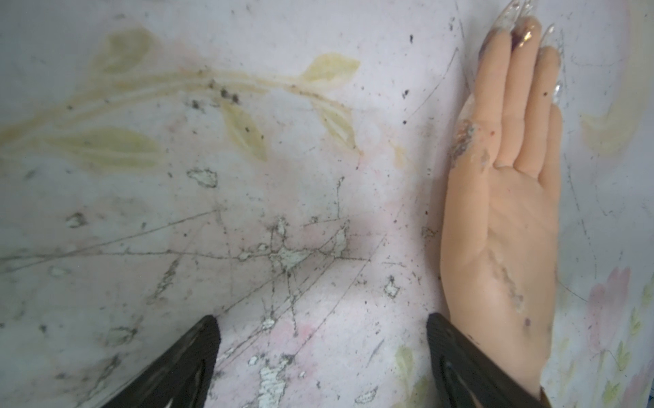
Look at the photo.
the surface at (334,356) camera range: 12.0 centimeters.
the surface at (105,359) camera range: 8.2 centimeters.
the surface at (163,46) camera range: 7.7 centimeters.
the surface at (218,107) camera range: 8.6 centimeters.
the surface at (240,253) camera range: 9.5 centimeters.
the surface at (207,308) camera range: 9.3 centimeters.
